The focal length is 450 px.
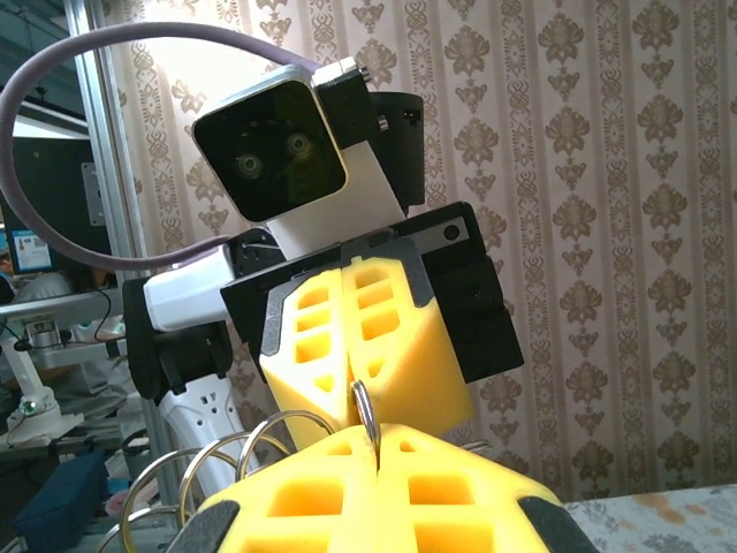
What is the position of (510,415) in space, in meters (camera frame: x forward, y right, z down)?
(0.740, 0.229, 0.230)

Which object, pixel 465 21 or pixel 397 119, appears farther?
pixel 465 21

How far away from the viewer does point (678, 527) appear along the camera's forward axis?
1.971ft

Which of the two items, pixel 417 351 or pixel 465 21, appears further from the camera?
pixel 465 21

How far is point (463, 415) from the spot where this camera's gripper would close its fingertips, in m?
0.032

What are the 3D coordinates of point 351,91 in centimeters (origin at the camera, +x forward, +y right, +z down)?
(14.6, -0.7, -6.0)

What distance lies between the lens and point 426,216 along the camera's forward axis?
17.5 cm

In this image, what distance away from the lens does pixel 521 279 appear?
2.347ft

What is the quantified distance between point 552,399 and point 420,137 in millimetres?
631

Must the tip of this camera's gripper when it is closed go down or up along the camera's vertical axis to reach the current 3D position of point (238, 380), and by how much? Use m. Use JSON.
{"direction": "down", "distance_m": 0.137}

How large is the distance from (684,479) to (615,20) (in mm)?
751

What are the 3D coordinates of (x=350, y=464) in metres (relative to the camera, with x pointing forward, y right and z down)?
(0.073, -0.003, 0.031)

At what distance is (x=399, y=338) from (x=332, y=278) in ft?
0.149

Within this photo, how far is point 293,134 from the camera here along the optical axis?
0.496ft

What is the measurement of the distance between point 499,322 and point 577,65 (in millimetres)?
665

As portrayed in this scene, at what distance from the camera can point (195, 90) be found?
69.2 cm

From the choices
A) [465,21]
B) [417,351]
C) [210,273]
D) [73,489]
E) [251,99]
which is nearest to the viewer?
[417,351]

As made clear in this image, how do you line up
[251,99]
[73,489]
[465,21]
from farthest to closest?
[73,489] > [465,21] > [251,99]

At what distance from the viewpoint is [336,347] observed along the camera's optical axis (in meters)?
0.117

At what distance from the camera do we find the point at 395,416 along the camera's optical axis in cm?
10.0

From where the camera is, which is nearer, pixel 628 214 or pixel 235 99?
pixel 235 99

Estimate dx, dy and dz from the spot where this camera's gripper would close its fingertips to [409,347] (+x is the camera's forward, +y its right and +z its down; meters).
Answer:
(0.014, 0.008, -0.019)

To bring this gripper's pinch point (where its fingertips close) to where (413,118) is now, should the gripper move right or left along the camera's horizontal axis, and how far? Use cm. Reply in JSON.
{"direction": "right", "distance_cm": 2.1}

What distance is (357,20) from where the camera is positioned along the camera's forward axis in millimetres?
677

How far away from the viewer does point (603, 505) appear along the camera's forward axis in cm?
66.1

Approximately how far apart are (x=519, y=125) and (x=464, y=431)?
19.66 inches

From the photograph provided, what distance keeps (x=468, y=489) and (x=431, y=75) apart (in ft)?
2.314
